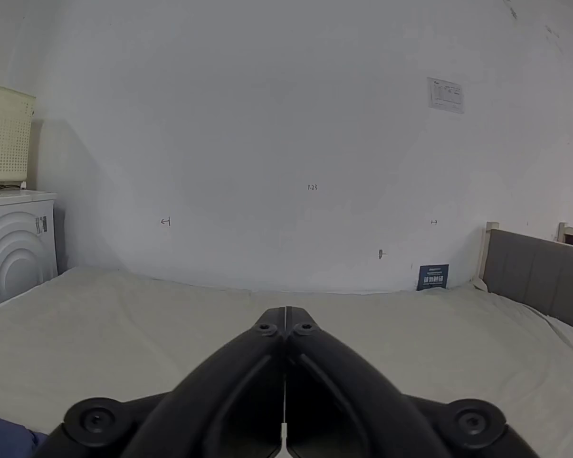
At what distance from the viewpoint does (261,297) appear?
107.0cm

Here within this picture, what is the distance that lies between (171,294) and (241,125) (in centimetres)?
75.4

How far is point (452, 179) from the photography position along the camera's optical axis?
3.815 feet

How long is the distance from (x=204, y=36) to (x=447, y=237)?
1.542m

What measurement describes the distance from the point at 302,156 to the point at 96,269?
1.080 m

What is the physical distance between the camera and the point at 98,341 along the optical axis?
0.582 m

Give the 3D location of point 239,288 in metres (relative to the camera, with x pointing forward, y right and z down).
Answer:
(1.196, -0.210, 0.273)

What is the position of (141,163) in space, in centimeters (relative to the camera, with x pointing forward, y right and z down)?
(109.9, -66.7, -28.2)

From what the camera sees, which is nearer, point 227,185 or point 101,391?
point 101,391

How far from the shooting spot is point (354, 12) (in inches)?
39.71

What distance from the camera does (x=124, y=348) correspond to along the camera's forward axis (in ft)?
1.931

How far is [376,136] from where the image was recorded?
1.119 meters

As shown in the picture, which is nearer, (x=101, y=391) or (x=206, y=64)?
(x=101, y=391)

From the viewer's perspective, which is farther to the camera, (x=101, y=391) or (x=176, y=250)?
(x=176, y=250)

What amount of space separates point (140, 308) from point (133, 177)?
62.5 cm

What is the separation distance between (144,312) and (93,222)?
668 millimetres

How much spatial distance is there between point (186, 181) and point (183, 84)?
0.448 metres

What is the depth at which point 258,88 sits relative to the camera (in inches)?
41.96

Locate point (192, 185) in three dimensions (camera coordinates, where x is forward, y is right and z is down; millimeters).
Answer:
(1123, -410, -184)

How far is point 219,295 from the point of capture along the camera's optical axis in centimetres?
103.5

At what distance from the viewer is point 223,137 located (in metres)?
1.096
